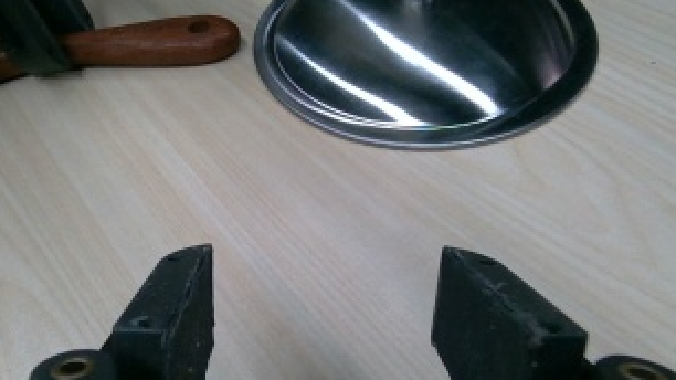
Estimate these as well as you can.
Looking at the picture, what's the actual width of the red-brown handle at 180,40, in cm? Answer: I'd say 2.0 cm.
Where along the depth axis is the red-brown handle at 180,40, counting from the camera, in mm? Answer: Approximately 217 mm.
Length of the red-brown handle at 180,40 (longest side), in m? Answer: 0.080 m or so.
